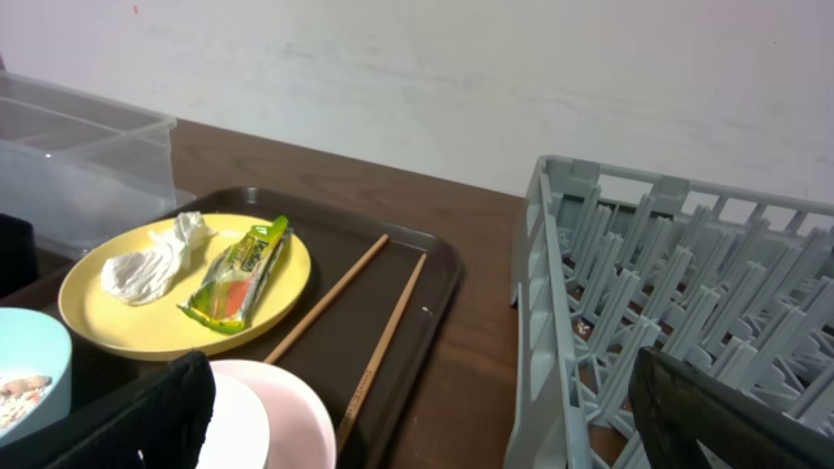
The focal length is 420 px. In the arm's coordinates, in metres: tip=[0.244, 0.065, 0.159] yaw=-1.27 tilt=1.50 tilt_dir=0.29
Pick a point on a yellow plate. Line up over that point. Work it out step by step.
Yellow plate: at (149, 331)
Where the gripper would land: below the picture
Error right in the picture ≈ -0.182 m
Error up in the picture ≈ 0.170 m
Picture right, in the arm's axes = (cos(yaw), sin(yaw)) = (cos(-1.27), sin(-1.27)) = (0.296, -0.955)
Picture up, in the arm's axes = (-sin(yaw), cos(yaw)) = (0.955, 0.296)
Move = error right × picture right + error up × picture up = -0.182 × (0.296, -0.955) + 0.170 × (0.955, 0.296) = (0.108, 0.224) m
New position = tip + move = (0.244, 0.065) + (0.108, 0.224) = (0.352, 0.289) m
Length of the move = √(0.108² + 0.224²) = 0.249 m
Lined up before the move (within 0.02 m)? 0.249 ≥ 0.02, so no
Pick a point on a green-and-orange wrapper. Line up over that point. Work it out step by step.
Green-and-orange wrapper: at (222, 304)
Where the gripper would land: below the picture
Error right in the picture ≈ -0.139 m
Error up in the picture ≈ 0.198 m
Picture right, in the arm's axes = (cos(yaw), sin(yaw)) = (cos(-1.27), sin(-1.27)) = (0.296, -0.955)
Picture up, in the arm's axes = (-sin(yaw), cos(yaw)) = (0.955, 0.296)
Move = error right × picture right + error up × picture up = -0.139 × (0.296, -0.955) + 0.198 × (0.955, 0.296) = (0.148, 0.191) m
New position = tip + move = (0.244, 0.065) + (0.148, 0.191) = (0.392, 0.256) m
Length of the move = √(0.148² + 0.191²) = 0.242 m
Lined up before the move (within 0.02 m)? 0.242 ≥ 0.02, so no
